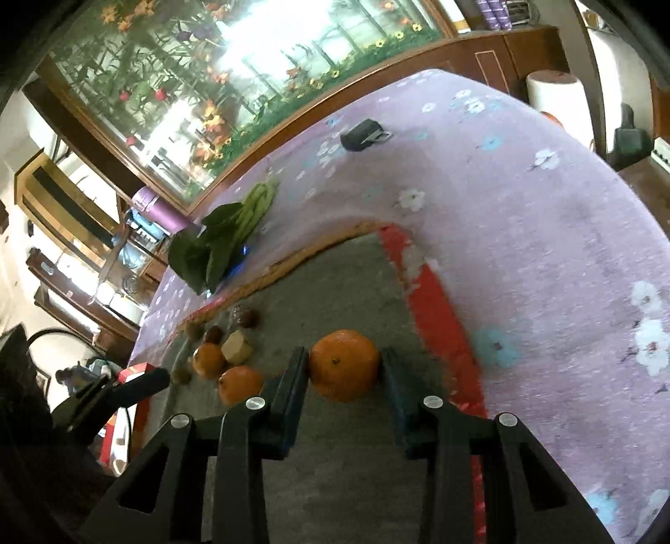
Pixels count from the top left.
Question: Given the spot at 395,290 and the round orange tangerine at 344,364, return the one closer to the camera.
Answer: The round orange tangerine at 344,364.

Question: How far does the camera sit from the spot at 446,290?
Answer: 5.4 inches.

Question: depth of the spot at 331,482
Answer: 4.2 inches.

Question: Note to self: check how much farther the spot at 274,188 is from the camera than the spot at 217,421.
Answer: 12.9 inches.

